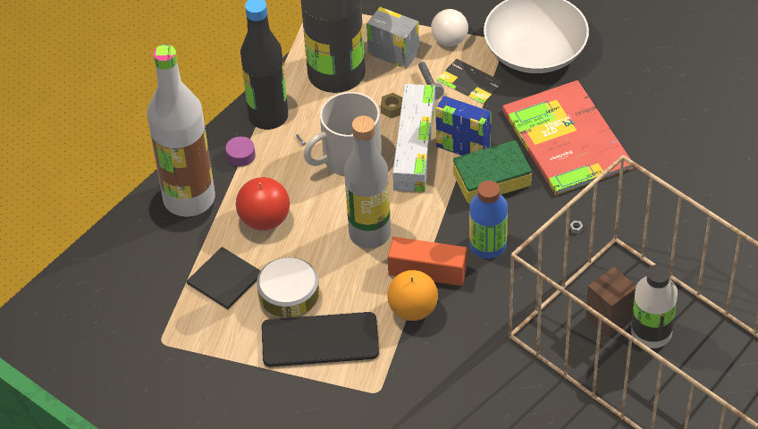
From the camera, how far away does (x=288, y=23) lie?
4.10m

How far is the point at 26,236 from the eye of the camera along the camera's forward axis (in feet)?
12.38

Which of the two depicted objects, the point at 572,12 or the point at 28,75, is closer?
the point at 572,12

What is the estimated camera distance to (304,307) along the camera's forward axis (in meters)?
2.75

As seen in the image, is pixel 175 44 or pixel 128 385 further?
pixel 175 44

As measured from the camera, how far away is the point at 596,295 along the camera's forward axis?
105.93 inches

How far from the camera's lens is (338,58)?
9.746ft

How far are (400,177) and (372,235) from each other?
0.11 metres

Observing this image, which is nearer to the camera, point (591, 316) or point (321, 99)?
point (591, 316)

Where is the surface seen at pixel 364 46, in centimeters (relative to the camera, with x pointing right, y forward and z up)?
(-2.3, 308.7, 25.9)

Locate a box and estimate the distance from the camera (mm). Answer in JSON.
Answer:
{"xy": [414, 138], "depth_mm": 2912}

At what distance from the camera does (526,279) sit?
2794 mm

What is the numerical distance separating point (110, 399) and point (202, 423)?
13.2cm

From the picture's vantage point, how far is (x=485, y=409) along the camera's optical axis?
8.726 feet

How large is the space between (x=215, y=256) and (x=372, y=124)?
324 mm

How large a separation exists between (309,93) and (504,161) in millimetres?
337

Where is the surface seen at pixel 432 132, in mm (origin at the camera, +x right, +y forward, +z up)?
(79, 2971, 121)

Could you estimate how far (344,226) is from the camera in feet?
9.40
